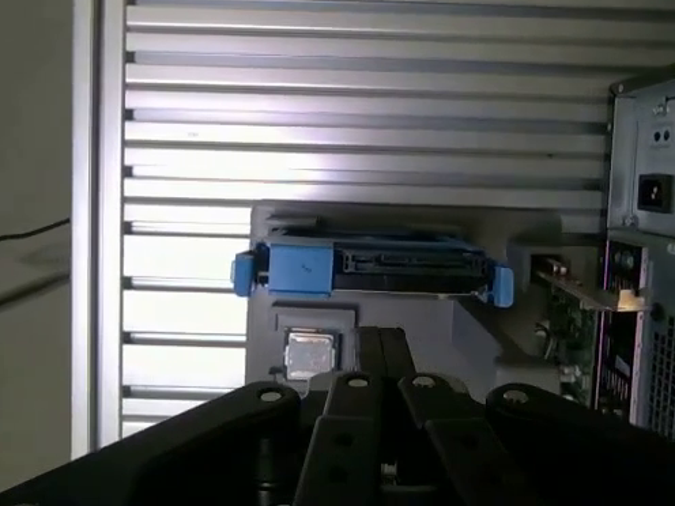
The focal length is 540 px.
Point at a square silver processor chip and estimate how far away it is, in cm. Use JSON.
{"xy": [310, 354], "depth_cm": 36.3}
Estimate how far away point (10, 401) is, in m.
1.193
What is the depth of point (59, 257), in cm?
117.9
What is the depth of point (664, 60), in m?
0.372
